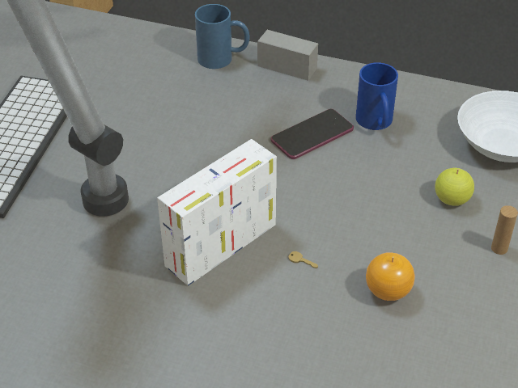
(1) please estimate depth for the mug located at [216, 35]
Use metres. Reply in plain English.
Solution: The estimated depth of the mug located at [216, 35] from the camera is 1.80 m.
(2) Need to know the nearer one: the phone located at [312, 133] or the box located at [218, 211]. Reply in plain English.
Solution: In the depth comparison of the phone located at [312, 133] and the box located at [218, 211], the closer one is the box.
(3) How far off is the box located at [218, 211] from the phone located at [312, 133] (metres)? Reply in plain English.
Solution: The phone located at [312, 133] and the box located at [218, 211] sit about 0.36 m from each other.
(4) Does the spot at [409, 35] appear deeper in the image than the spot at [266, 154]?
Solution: yes
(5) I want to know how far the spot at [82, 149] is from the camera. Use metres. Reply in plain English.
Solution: The spot at [82, 149] is at a depth of 1.47 m.
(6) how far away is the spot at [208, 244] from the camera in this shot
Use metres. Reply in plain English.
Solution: Measured from the camera, the spot at [208, 244] is 1.43 m away.
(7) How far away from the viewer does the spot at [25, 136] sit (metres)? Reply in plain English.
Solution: Relative to the camera, the spot at [25, 136] sits at a depth of 1.69 m.
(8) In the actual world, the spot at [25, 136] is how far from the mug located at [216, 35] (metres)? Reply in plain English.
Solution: The straight-line distance between the spot at [25, 136] and the mug located at [216, 35] is 0.41 m.
